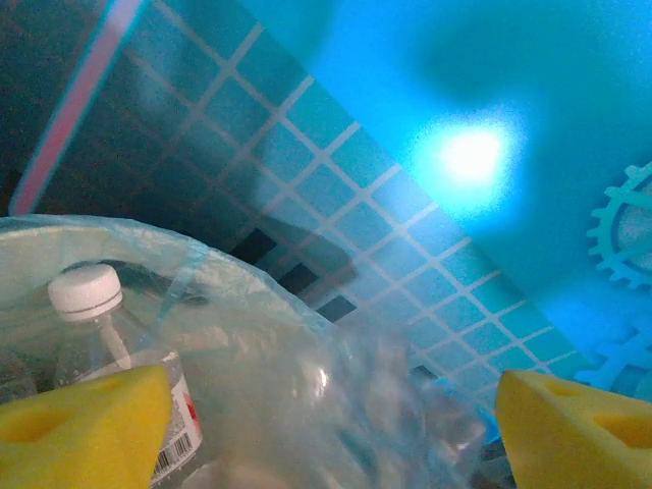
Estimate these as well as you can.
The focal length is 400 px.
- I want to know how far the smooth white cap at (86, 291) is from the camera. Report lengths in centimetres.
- roughly 19.1 cm
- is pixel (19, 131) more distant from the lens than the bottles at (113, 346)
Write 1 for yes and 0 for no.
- 1
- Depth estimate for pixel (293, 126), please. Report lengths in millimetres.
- roughly 242 mm
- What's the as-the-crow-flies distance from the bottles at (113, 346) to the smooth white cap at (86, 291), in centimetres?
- roughly 3.0 cm
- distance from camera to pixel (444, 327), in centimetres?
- roughly 32.7 cm
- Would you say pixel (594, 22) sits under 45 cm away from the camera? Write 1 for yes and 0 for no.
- 1
